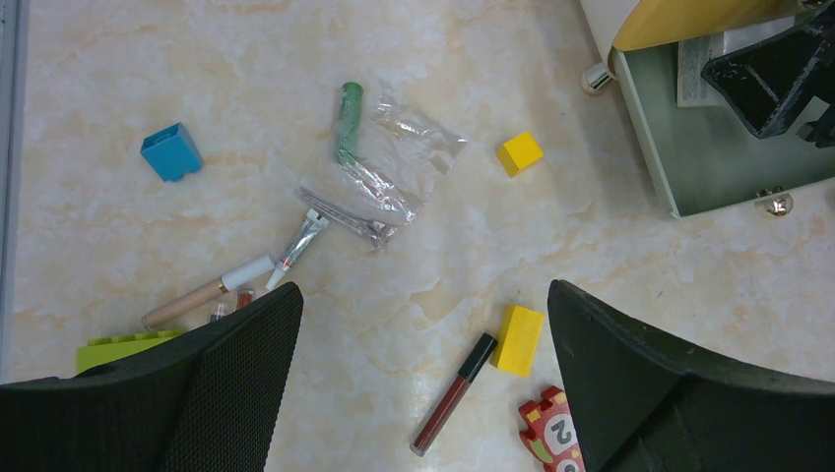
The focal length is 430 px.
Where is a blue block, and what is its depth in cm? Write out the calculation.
Pixel: (169, 149)
Edge pixels: (159, 132), (182, 177)
Span in pixels = √((182 - 159)² + (177 - 132)²) = 51 px
Actual span ≈ 3.7 cm
Depth = focal length × actual span / span in pixels = 430 × 3.7 / 51 = 31.2 cm
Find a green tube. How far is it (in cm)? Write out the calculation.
Pixel: (352, 88)
Edge pixels: (343, 165), (353, 82)
Span in pixels = √((353 - 343)² + (165 - 82)²) = 84 px
Actual span ≈ 7.0 cm
Depth = focal length × actual span / span in pixels = 430 × 7.0 / 84 = 35.8 cm
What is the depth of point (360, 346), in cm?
33.5
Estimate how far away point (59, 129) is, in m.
0.347
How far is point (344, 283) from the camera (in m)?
0.342
